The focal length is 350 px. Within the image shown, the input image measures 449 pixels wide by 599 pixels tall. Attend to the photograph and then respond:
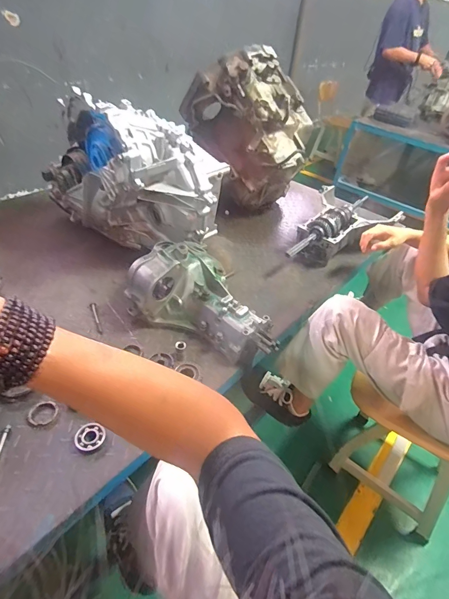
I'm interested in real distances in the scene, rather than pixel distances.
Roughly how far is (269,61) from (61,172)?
75.0cm

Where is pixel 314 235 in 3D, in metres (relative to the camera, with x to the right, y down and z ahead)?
(0.278, -0.196, 1.094)

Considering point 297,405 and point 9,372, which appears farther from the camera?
point 297,405

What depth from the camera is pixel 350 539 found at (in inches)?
45.84

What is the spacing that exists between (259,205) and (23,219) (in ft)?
2.664

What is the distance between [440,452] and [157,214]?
1052 millimetres

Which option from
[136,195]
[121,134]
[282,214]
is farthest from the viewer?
[282,214]

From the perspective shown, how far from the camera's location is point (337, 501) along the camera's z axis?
123.9 cm

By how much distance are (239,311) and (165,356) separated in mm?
194

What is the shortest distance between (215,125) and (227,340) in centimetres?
82.5

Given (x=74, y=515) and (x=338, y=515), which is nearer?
(x=74, y=515)

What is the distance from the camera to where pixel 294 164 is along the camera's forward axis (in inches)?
48.11

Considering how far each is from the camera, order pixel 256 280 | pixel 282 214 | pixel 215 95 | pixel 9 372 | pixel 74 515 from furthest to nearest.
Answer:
pixel 282 214, pixel 215 95, pixel 256 280, pixel 74 515, pixel 9 372

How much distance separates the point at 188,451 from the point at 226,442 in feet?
0.116

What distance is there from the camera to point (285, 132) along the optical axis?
1.227m

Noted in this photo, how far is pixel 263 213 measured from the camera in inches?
54.71

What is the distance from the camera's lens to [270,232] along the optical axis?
4.276 ft

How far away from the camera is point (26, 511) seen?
54.1cm

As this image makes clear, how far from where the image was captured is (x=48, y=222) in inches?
46.27

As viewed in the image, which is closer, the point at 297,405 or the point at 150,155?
the point at 150,155

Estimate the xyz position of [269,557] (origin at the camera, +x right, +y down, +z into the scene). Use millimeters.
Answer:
(31, 179, 245)

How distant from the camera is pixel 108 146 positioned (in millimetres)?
848

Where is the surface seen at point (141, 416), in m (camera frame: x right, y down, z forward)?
(-0.074, 0.103, 0.314)
